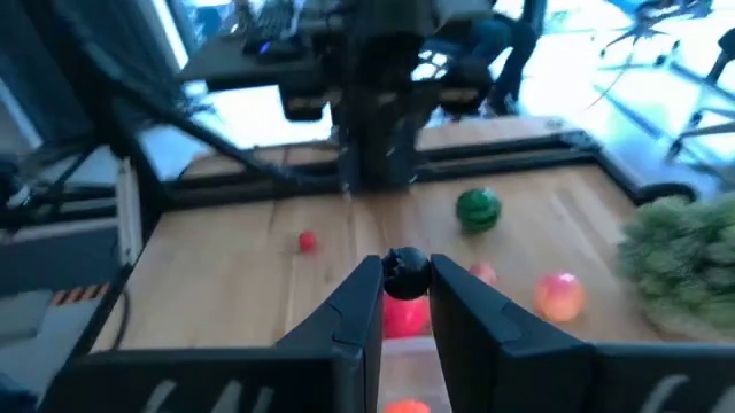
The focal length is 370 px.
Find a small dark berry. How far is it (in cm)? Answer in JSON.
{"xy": [404, 267], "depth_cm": 9.7}
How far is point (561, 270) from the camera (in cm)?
47.1
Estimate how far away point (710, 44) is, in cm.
299.3
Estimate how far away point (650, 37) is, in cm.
324.3
